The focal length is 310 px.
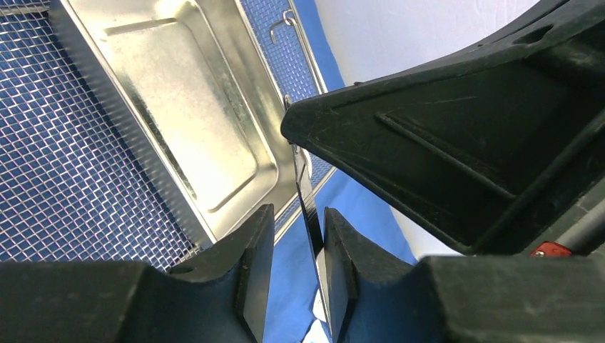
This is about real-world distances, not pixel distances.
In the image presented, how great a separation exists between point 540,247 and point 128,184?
25.3 centimetres

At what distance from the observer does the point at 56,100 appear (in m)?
0.207

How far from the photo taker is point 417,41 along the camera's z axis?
49.0 cm

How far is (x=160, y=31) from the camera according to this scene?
27.5 centimetres

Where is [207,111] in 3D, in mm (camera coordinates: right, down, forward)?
(-94, -62, 303)

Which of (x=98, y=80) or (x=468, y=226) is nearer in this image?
(x=468, y=226)

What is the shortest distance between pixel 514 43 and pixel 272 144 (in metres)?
0.291

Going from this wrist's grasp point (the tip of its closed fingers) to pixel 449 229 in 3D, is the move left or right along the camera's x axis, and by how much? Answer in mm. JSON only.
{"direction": "right", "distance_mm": 53}

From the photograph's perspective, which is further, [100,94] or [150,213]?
[150,213]

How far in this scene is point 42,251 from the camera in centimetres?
19.1

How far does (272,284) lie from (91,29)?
291 mm

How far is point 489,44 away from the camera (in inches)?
3.90

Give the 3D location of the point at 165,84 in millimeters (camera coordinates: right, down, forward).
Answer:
(-121, -79, 272)

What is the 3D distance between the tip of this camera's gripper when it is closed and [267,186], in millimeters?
210

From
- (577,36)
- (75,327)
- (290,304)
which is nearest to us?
(75,327)

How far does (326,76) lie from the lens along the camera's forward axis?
516mm

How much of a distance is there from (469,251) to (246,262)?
72 millimetres

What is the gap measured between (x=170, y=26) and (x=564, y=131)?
30.5 centimetres

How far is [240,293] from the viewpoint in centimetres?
7.1

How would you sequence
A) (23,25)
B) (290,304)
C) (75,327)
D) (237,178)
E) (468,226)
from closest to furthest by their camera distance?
(75,327) → (468,226) → (23,25) → (237,178) → (290,304)

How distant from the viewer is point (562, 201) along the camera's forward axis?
8.1 cm

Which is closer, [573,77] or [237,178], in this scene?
[573,77]

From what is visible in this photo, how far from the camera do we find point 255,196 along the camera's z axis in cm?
34.0

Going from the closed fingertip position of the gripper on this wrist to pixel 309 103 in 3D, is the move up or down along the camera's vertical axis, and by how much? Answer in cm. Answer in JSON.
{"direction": "up", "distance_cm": 4.3}

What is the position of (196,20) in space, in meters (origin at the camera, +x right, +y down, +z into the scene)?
(-0.107, -0.154, 0.309)

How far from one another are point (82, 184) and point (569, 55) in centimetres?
26.2

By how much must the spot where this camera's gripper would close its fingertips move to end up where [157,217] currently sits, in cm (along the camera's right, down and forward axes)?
(-11.7, 1.8, 10.3)
